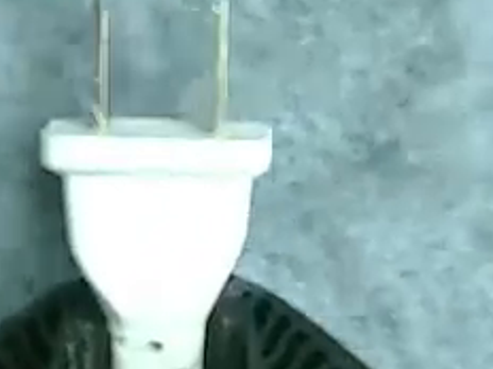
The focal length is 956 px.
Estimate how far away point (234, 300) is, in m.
0.116
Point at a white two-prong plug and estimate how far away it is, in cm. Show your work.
Pixel: (160, 219)
Opposite edges: (74, 254), (250, 206)
Size in the image = √((250 − 74)² + (254 − 206)²) = 182 px
True size ≈ 2.0 cm
Distance from the camera = focal length × true size / size in the image = 956 × 2.0 / 182 = 10.5 cm
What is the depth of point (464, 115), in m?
0.113
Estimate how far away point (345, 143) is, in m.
0.115
